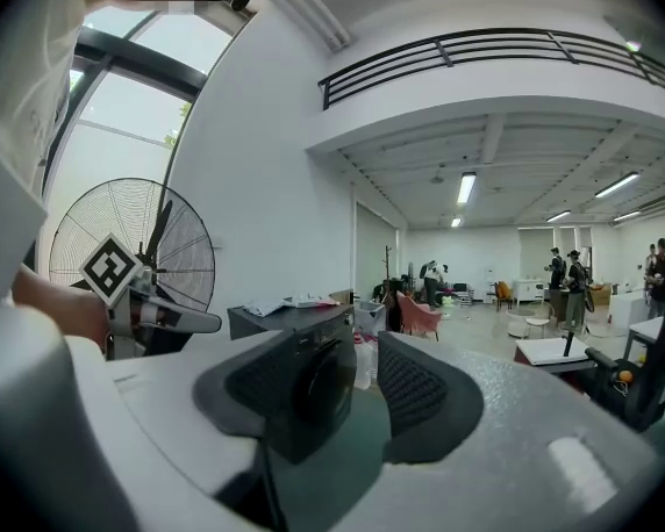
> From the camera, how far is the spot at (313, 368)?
0.74 meters
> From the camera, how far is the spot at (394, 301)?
3.12 meters
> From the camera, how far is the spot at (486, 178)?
2.09 meters
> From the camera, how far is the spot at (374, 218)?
3.81 meters
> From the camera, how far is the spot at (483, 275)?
4.16 meters
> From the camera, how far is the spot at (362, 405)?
1.28 meters
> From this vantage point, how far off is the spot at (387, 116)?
1.12 meters
